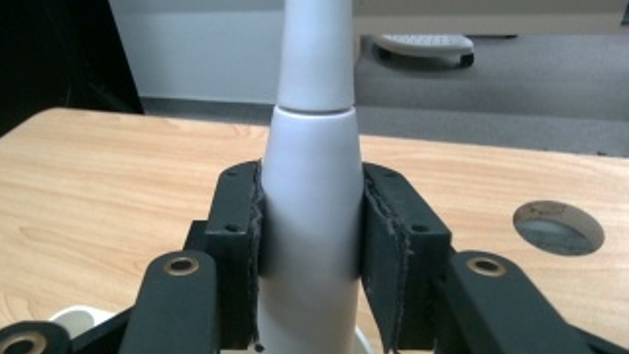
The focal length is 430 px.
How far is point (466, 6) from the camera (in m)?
1.137
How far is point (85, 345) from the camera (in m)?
0.063
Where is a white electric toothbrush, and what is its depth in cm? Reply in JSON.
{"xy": [313, 179], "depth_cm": 8.7}
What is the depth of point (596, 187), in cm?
29.3
